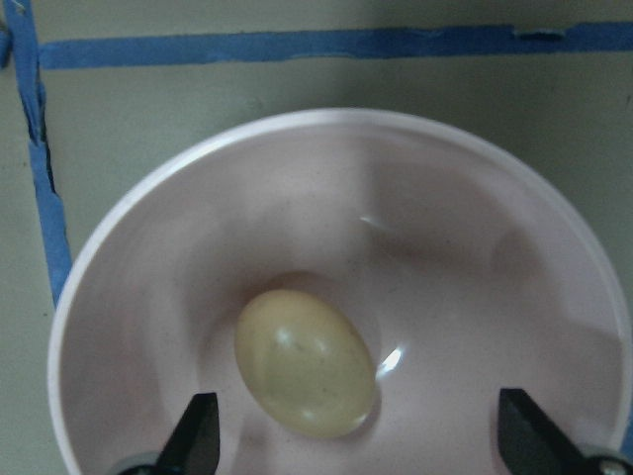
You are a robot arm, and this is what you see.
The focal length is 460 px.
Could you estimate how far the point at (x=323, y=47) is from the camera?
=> Approx. 164 mm.
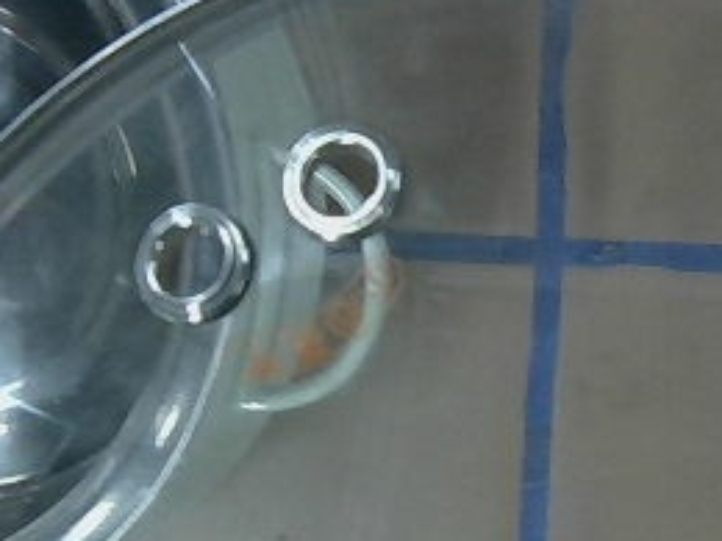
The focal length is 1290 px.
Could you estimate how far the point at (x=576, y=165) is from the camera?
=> Approx. 448 mm.
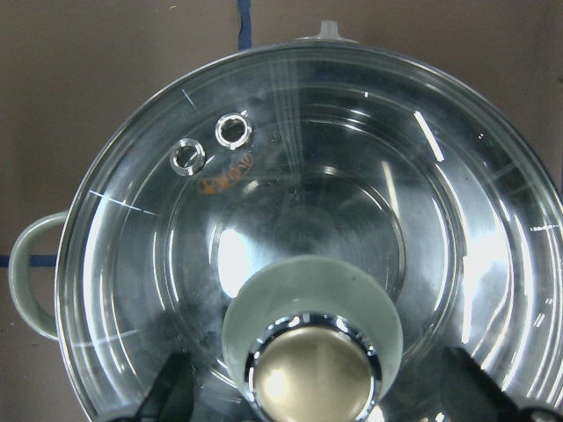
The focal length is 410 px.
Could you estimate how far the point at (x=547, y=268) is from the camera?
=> Approx. 189 mm.
